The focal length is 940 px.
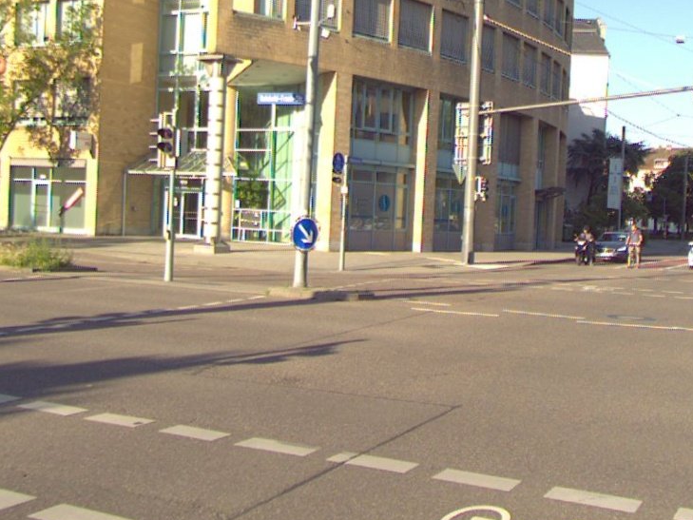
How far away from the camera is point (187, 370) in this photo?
896 cm

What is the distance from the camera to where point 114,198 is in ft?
139

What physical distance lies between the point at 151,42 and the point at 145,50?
57 cm

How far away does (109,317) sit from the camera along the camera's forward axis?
12.9m

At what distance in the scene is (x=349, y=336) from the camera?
11673 mm

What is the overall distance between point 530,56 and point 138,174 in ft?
68.0

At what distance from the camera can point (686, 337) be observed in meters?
12.7

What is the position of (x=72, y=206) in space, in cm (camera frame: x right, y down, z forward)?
(-1242, -234, 4241)

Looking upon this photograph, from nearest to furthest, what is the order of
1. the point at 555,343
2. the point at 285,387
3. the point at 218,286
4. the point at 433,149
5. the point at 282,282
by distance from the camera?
the point at 285,387, the point at 555,343, the point at 218,286, the point at 282,282, the point at 433,149

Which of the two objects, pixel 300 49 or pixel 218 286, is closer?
pixel 218 286

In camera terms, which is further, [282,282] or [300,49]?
[300,49]

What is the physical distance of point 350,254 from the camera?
33984 mm

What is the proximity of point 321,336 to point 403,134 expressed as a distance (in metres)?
34.2

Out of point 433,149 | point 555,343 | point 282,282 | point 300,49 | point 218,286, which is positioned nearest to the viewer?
point 555,343

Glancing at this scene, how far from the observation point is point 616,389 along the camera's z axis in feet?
27.9

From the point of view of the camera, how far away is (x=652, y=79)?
3300cm

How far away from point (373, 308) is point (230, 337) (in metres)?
4.31

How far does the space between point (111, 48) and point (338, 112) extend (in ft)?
38.8

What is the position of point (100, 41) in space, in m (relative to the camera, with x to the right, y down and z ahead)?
(-10.43, -8.88, 39.45)

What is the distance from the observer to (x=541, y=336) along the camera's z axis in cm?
1227

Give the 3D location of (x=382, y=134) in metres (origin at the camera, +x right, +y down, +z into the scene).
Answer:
(1.52, -5.19, 40.34)

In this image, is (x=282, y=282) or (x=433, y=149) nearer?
(x=282, y=282)

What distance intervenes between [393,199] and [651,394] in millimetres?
32162
